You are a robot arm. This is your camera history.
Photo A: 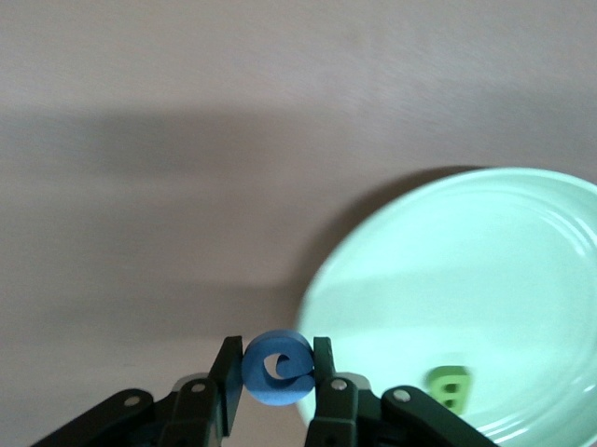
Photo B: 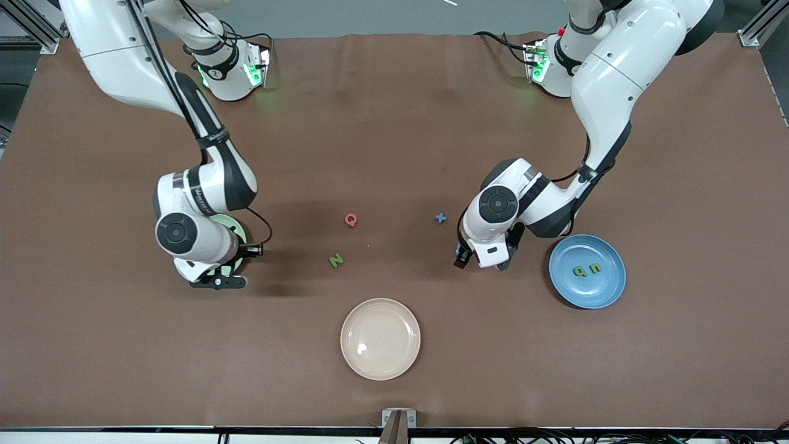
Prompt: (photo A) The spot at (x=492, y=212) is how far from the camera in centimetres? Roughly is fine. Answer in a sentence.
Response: I'd estimate 19 centimeters.

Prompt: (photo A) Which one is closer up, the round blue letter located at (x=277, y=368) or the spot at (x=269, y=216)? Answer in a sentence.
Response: It looks like the round blue letter located at (x=277, y=368) is nearer.

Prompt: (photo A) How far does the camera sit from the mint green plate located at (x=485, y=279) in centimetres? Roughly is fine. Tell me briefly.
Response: Roughly 20 centimeters.

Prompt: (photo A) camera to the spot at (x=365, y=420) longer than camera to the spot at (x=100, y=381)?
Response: No

